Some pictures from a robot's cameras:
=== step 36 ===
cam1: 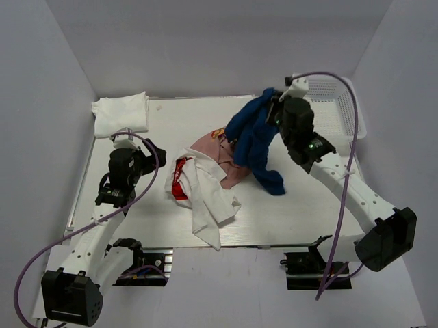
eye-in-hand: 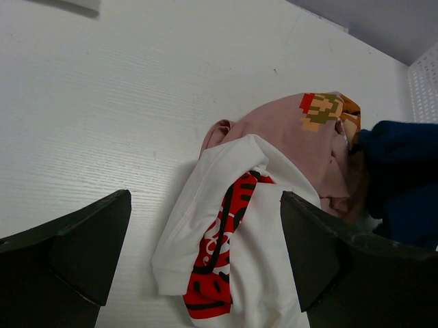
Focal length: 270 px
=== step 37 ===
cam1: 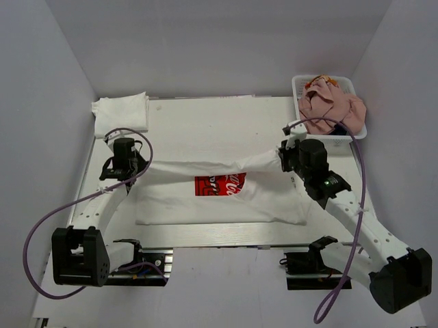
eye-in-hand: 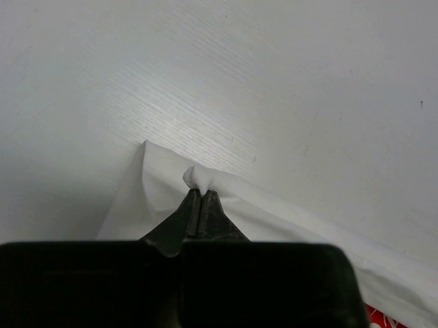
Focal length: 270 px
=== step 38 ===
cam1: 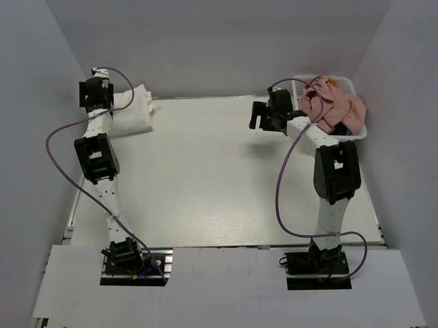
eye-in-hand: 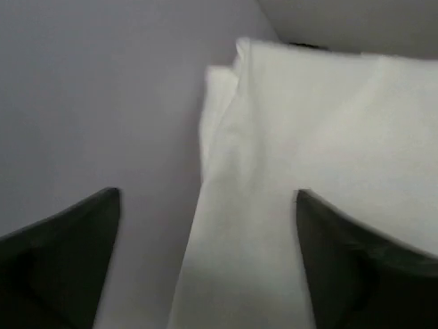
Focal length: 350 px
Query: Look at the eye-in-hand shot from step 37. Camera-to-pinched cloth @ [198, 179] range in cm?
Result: The pinched cloth @ [198, 179] sits about 25.5cm away.
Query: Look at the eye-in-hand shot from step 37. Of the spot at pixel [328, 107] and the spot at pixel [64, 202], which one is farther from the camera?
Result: The spot at pixel [328, 107].
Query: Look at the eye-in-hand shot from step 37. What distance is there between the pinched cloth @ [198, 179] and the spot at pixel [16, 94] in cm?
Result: 16.4cm or so.
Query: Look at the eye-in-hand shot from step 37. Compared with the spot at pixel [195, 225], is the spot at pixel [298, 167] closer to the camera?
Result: No
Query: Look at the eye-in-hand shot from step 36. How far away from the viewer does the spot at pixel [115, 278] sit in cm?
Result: 27.5cm, roughly.
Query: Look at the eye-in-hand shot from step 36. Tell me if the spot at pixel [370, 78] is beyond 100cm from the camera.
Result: No
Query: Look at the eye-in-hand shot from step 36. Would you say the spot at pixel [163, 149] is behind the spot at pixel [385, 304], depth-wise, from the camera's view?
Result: Yes
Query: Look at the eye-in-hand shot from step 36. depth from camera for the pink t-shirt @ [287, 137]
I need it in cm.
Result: Depth: 36.6cm.
